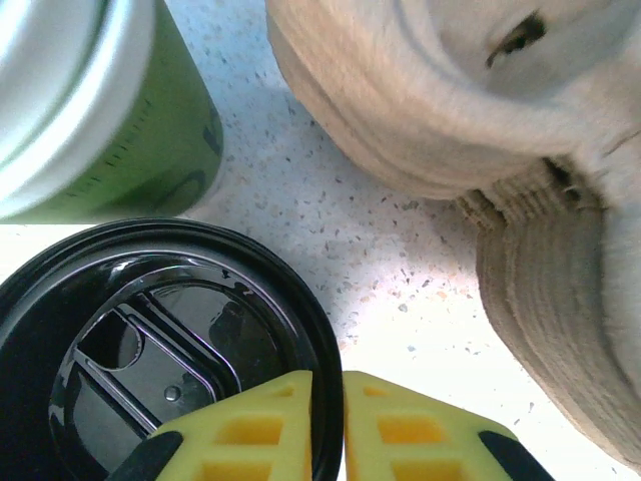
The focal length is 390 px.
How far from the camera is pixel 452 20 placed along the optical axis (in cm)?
10.8

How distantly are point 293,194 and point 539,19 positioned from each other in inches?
4.18

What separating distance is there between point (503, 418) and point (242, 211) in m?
0.142

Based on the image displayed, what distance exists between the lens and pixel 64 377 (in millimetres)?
109

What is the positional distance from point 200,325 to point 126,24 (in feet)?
0.259

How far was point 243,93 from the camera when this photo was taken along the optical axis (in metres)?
0.177

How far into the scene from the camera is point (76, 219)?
0.105 metres

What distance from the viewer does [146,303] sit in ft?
0.376

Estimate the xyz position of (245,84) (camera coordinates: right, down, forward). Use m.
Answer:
(-0.035, -0.073, 0.177)

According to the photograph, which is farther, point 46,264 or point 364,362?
point 364,362

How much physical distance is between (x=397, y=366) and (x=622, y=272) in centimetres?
11.1

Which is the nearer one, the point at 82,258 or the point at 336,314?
the point at 82,258

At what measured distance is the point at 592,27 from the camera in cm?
8.3

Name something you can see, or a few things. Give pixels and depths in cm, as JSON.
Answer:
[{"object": "top lid", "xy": [150, 331], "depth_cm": 11.5}]

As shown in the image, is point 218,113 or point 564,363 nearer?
point 564,363

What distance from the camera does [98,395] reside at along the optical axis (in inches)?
4.44

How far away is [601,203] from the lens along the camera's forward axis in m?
0.072

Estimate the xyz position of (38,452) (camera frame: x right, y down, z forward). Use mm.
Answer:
(-74, 54, 101)
